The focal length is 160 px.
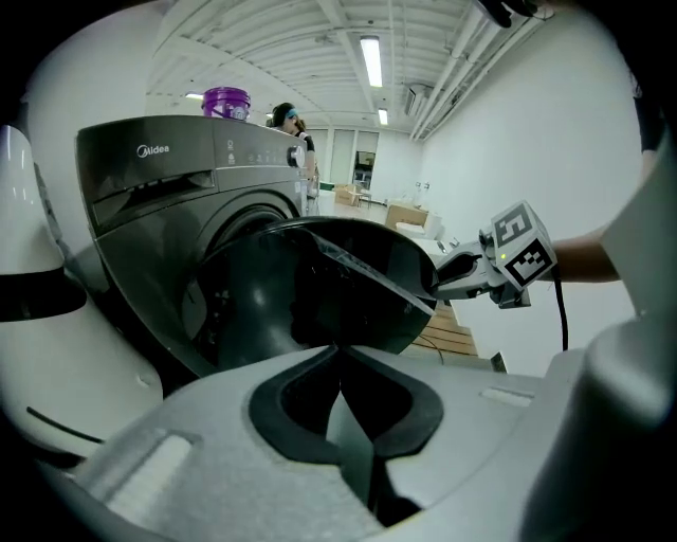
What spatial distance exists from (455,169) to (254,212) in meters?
2.682

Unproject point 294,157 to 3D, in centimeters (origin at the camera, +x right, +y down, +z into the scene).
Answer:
(-12.1, -32.2, 39.2)

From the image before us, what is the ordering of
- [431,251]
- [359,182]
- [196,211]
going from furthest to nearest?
[359,182] > [431,251] > [196,211]

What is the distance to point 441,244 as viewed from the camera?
1.587 metres

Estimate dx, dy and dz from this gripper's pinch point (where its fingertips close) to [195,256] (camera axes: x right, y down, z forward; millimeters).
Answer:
(-248, -77, 109)

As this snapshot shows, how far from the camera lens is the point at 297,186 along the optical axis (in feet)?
1.566

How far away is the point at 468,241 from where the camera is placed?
1326mm

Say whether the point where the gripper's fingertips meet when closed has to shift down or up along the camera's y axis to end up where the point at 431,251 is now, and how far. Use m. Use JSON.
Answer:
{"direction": "up", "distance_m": 0.239}

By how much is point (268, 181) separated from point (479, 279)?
0.460 meters

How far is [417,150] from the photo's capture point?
375.1 cm

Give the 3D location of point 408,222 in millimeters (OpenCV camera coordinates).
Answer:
(1169, -777, 2427)

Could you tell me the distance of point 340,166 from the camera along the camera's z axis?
16.413ft

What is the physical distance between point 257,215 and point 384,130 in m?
5.716

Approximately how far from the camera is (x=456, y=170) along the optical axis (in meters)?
1.721

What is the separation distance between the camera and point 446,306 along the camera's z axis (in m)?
1.356

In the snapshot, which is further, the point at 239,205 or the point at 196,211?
the point at 239,205

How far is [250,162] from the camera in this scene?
0.267 meters

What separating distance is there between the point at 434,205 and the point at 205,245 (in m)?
3.100

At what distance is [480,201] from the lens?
46.11 inches

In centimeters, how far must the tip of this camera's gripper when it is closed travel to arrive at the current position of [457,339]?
130.4

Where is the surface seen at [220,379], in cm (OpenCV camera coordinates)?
(-6.0, 5.6, 6.2)

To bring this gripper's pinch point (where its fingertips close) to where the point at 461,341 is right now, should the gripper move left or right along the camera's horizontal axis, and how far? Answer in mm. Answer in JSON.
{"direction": "right", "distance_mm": 902}

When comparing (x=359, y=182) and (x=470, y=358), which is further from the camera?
(x=359, y=182)

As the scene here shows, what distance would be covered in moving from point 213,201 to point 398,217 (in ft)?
8.724

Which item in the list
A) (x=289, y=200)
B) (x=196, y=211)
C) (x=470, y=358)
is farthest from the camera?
(x=470, y=358)

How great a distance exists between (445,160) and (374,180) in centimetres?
280.7

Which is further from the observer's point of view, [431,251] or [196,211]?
[431,251]
